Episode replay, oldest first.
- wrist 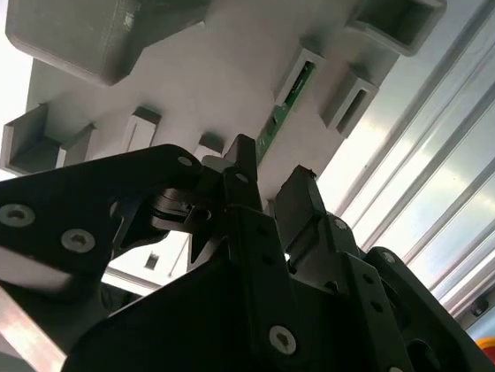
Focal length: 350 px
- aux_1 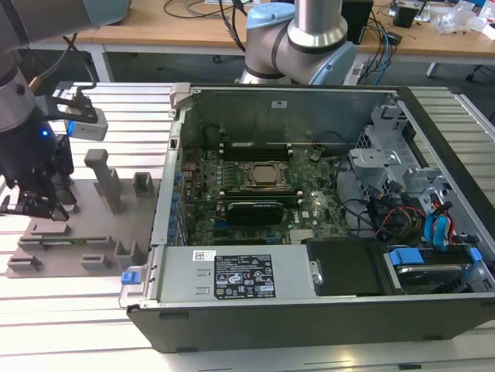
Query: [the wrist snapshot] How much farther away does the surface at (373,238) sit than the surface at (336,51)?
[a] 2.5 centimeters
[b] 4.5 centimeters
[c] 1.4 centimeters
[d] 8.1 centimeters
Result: d
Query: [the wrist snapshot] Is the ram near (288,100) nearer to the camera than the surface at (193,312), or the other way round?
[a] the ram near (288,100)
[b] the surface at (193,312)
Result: b
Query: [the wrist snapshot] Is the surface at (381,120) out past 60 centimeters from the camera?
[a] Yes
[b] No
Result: b
